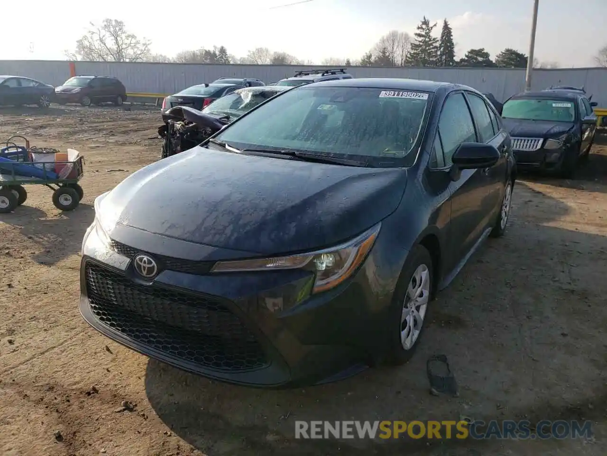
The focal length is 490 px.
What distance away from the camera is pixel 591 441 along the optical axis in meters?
2.56

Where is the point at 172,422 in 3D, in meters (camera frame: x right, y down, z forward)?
(-0.69, 1.03, 2.61)

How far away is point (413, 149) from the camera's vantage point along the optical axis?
3260 mm

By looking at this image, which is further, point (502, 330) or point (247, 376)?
point (502, 330)

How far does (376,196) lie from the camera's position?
2.71m

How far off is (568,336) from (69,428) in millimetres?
3332

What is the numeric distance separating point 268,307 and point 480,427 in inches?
54.1

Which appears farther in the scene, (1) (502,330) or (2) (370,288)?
(1) (502,330)

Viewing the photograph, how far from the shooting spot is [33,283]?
4172 mm

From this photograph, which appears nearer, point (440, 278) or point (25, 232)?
point (440, 278)

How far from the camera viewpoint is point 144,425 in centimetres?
258

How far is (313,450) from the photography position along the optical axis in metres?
2.45

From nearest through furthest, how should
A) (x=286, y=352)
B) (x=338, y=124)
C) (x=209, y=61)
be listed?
(x=286, y=352)
(x=338, y=124)
(x=209, y=61)

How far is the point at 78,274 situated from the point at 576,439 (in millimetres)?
3928

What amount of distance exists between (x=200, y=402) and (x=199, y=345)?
1.75 feet

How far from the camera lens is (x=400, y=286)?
2.68 metres

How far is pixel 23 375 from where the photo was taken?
294 cm

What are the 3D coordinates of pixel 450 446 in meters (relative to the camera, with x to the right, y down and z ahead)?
(0.75, 1.11, 2.51)

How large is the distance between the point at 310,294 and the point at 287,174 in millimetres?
935

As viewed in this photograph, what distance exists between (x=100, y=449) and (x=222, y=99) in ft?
28.3

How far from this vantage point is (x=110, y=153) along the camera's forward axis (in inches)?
451

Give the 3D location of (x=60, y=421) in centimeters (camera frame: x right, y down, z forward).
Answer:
(-128, 102, 259)

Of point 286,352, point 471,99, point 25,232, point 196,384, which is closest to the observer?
point 286,352
